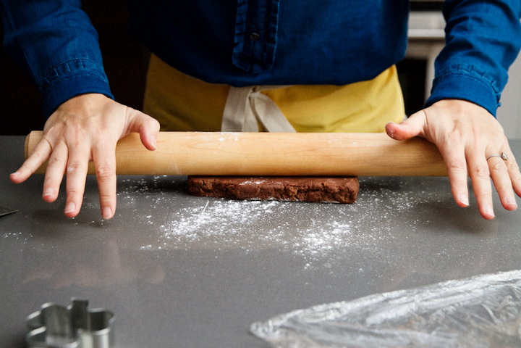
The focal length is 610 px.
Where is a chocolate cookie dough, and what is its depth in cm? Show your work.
Position in the image: (276, 188)
Edges: (188, 185), (357, 191)
Apparent size = √((357 - 188)² + (191 - 185)²) = 169 px
Physical size ≈ 18.8 cm
Distance = focal length × physical size / apparent size = 610 × 18.8 / 169 = 67.9 cm
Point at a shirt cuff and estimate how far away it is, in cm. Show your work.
Position in the image: (466, 88)
Edges: (433, 83), (500, 93)
Apparent size = √((500 - 433)² + (93 - 83)²) = 68 px
Physical size ≈ 7.9 cm
Distance = focal length × physical size / apparent size = 610 × 7.9 / 68 = 70.9 cm
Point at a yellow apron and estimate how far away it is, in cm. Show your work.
Position in the image: (291, 100)
Edges: (145, 98), (404, 106)
Apparent size = √((404 - 145)² + (106 - 98)²) = 259 px
Physical size ≈ 35.8 cm
Distance = focal length × physical size / apparent size = 610 × 35.8 / 259 = 84.3 cm
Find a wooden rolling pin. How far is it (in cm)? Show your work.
Position in the image: (274, 154)
Edges: (25, 151), (442, 160)
Apparent size = √((442 - 25)² + (160 - 151)²) = 417 px
Physical size ≈ 47.6 cm
Distance = focal length × physical size / apparent size = 610 × 47.6 / 417 = 69.6 cm
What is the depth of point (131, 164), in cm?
69.2
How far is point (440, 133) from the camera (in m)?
0.676
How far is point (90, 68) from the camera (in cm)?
71.4
